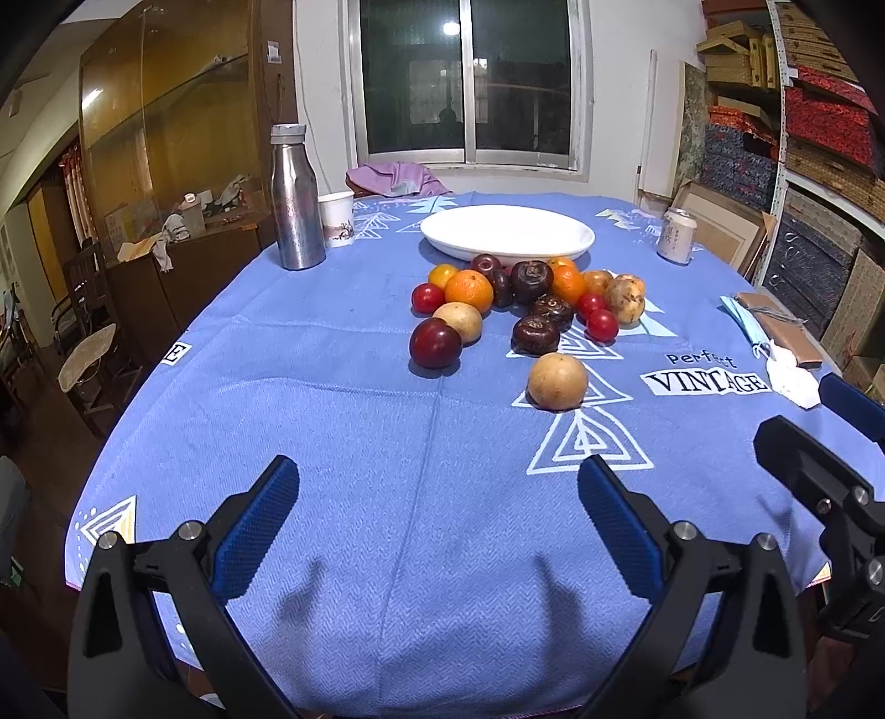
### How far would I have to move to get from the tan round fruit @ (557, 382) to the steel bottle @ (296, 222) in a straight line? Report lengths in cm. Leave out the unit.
39.7

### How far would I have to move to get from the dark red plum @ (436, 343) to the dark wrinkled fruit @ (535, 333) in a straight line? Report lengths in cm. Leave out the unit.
8.7

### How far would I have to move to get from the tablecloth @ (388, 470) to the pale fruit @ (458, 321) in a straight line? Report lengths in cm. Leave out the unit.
14.0

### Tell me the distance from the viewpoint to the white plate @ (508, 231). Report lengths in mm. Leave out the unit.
521

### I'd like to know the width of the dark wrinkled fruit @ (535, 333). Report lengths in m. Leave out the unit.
0.042

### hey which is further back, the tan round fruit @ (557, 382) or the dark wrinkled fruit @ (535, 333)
dark wrinkled fruit

